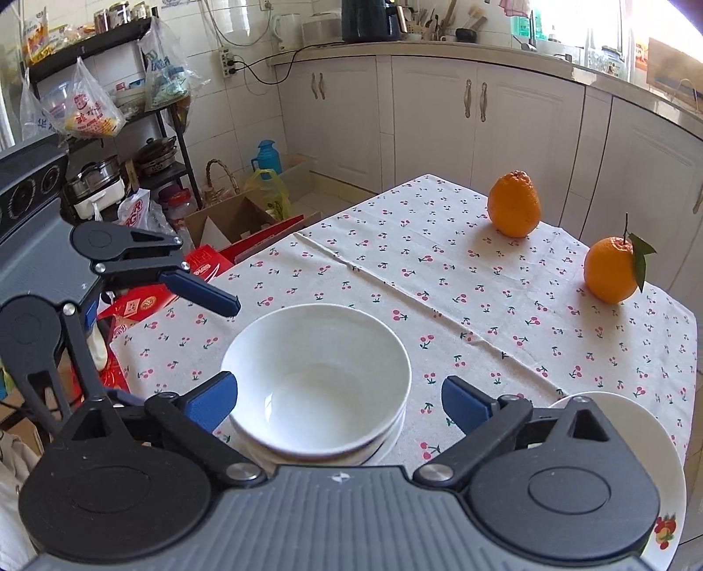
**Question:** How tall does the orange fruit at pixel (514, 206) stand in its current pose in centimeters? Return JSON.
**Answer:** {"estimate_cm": 8.7}

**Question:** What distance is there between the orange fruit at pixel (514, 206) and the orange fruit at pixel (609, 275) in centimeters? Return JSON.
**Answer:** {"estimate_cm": 16.0}

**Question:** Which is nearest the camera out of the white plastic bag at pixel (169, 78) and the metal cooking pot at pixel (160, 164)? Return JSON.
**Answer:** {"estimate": "white plastic bag"}

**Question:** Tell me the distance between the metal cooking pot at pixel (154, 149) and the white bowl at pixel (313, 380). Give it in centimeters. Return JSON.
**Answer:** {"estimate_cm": 151.9}

